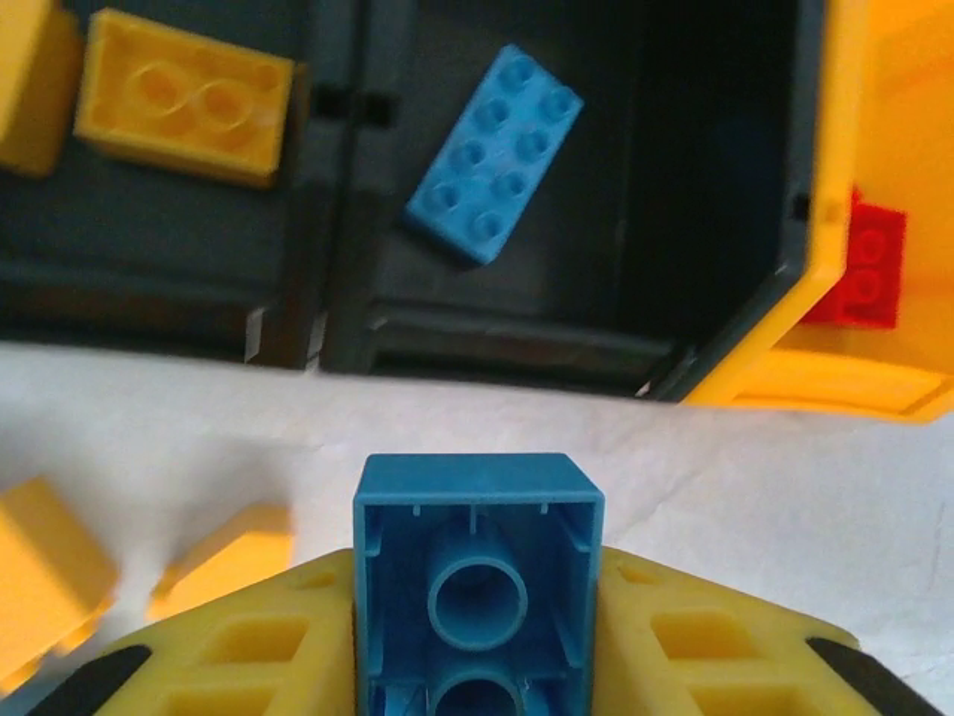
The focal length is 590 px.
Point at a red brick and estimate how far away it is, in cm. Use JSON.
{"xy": [865, 269], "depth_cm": 23.1}
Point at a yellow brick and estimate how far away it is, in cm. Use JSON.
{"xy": [187, 108], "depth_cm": 15.7}
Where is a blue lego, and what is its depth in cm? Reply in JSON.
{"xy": [477, 552], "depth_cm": 7.7}
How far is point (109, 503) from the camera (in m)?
0.175
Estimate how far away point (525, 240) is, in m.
0.211
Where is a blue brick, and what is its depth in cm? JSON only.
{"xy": [495, 154], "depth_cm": 18.5}
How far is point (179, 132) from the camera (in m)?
0.157
